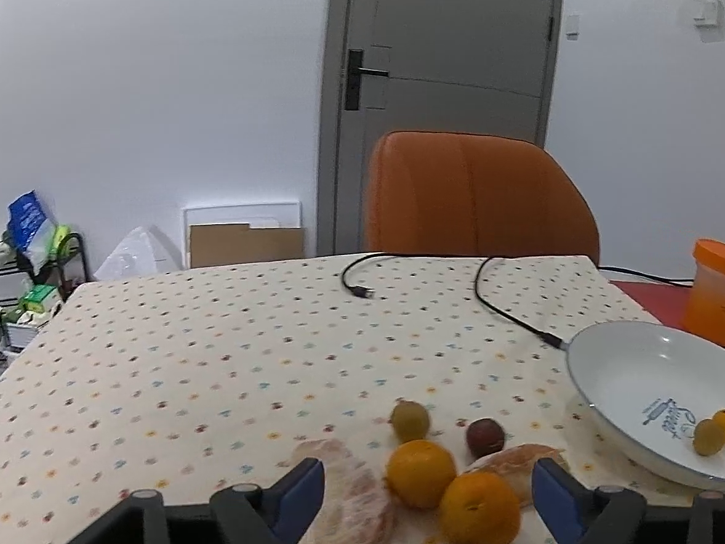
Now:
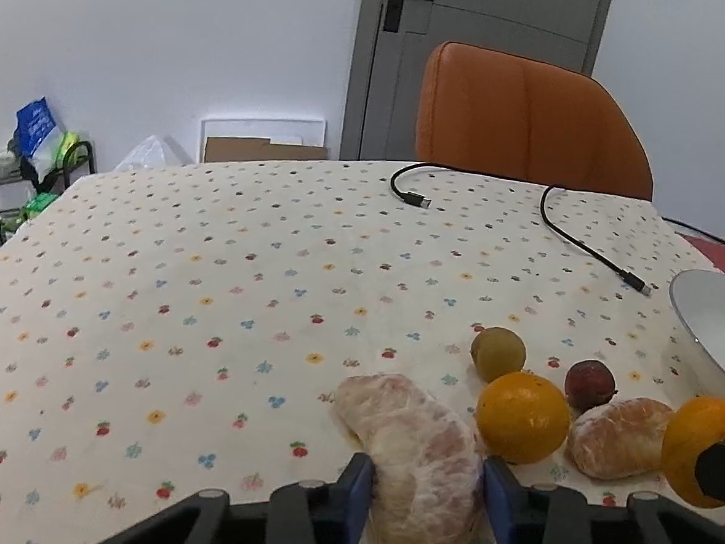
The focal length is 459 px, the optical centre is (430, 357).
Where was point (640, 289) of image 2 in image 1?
[558, 346]
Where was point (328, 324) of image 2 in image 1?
[285, 409]
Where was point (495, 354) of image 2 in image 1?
[405, 423]
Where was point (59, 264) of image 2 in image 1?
[74, 369]
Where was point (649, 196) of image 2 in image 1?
[593, 248]
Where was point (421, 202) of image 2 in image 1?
[367, 294]
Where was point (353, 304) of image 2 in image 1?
[304, 391]
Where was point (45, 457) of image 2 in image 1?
[84, 515]
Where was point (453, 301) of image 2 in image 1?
[384, 381]
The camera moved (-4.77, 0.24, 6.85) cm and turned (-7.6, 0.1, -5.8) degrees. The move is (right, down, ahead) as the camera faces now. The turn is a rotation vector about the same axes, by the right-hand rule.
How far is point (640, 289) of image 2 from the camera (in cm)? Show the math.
Match in image 1: (558, 346)
Lens distortion: too large to triangulate
Depth ~ 33.4 cm
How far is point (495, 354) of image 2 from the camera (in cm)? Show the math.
Match in image 1: (405, 423)
Lens distortion: small
Without the rotation = (405, 423) rotated by (7.6, -0.1, 5.8) degrees = (401, 359)
Disparity in x = 401 - 495 = -94 px
Pixels from centre = 401 - 430 = -29 px
Depth = (focal length * move right - pixels from centre * move ahead) / disparity = (459 * (-4.77) - (-29) * 6.85) / (-94) = (-2189.43 - (-198.65)) / (-94) = -1990.78 / (-94) = 21.2 cm
